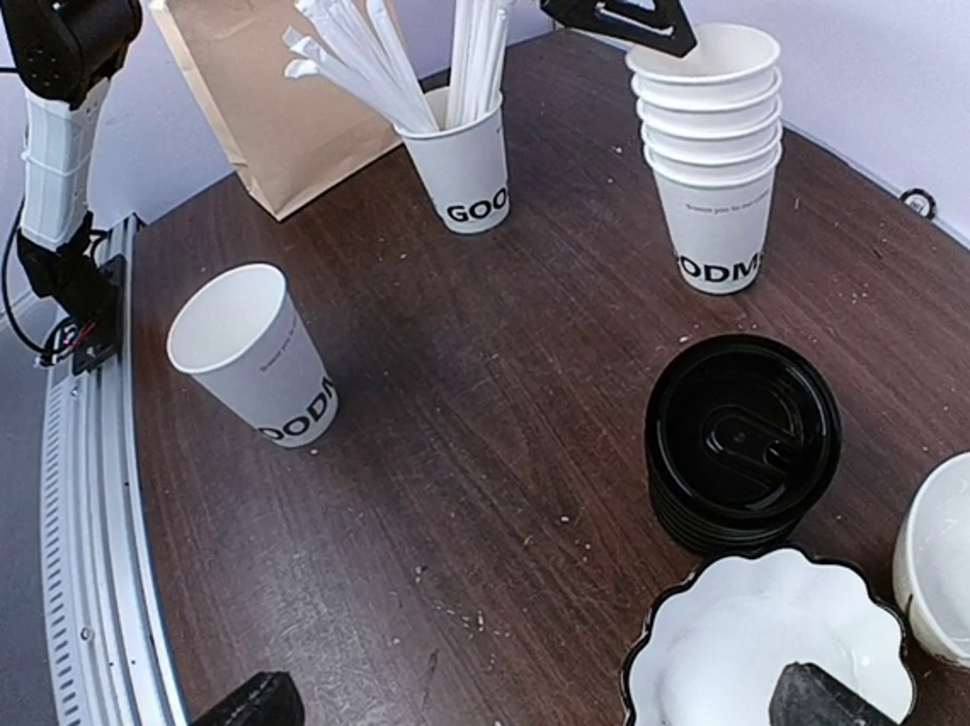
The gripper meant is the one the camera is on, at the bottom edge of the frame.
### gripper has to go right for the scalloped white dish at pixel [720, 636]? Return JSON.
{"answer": true}

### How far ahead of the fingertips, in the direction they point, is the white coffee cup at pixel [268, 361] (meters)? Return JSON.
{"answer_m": 0.234}

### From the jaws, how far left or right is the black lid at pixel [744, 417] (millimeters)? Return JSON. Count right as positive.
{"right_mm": 101}

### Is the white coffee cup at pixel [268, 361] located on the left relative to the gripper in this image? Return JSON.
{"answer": true}

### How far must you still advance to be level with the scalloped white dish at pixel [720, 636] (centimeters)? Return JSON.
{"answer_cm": 13.2}

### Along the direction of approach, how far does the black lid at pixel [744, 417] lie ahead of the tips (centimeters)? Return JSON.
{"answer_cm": 17.4}

